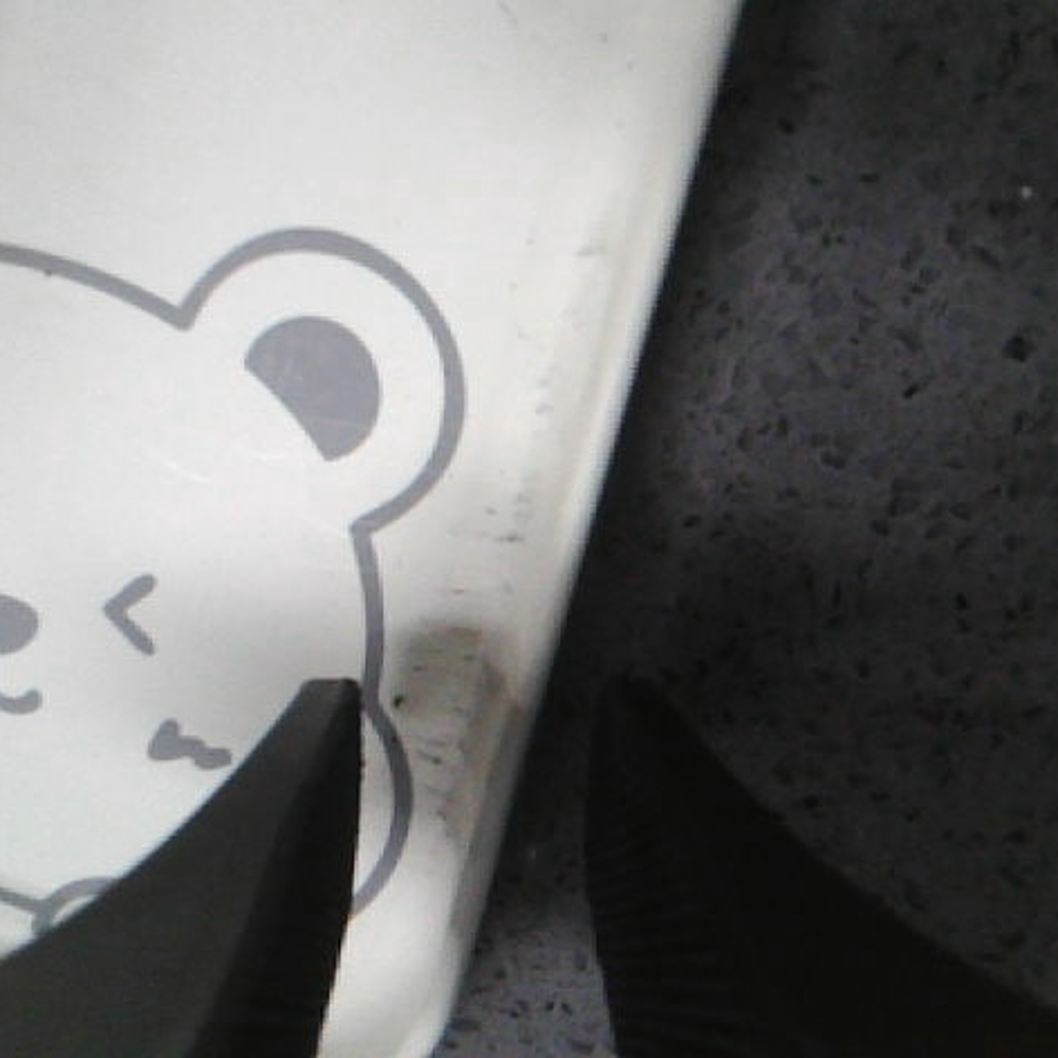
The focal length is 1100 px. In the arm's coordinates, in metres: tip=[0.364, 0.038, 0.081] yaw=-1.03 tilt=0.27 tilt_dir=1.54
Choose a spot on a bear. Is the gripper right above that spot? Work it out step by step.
Bear: at (81, 503)
Going straight down, the gripper lands at: (497, 723)
Gap right in the image ≈ -0.053 m
Gap up in the image ≈ 0.022 m
Image right, in the arm's axes = (cos(yaw), sin(yaw)) = (cos(-1.03), sin(-1.03)) = (0.515, -0.857)
Image up, in the arm's axes = (-sin(yaw), cos(yaw)) = (0.857, 0.515)
Move = gap right × image right + gap up × image up = -0.053 × (0.515, -0.857) + 0.022 × (0.857, 0.515) = (-0.008, 0.057) m
New position = tip + move = (0.364, 0.038) + (-0.008, 0.057) = (0.356, 0.095) m
Distance to move = √((-0.008)² + 0.057²) = 0.058 m
Lined up (within 0.02 m)? 0.058 ≥ 0.02, so no
